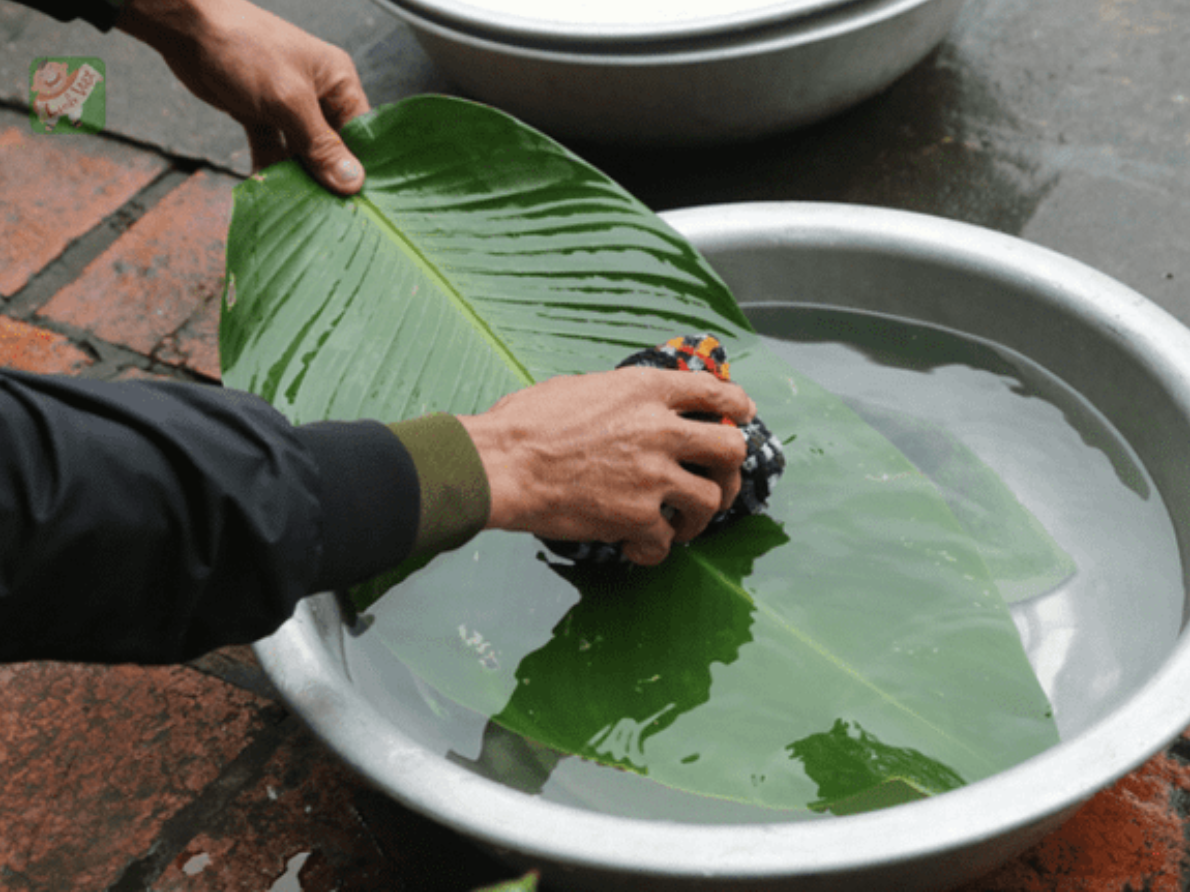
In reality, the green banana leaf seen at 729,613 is 28.9 centimeters wide.
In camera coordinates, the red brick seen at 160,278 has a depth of 168.1 centimeters.
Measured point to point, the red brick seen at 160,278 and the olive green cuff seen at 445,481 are 74.5 centimeters apart.
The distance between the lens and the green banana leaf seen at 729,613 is 115.6 centimeters.
